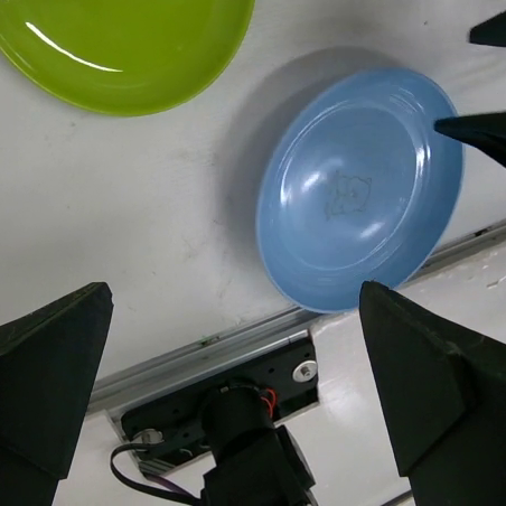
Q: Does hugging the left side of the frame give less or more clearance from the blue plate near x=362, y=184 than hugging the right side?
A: More
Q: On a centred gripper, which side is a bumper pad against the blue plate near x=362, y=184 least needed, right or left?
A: Left
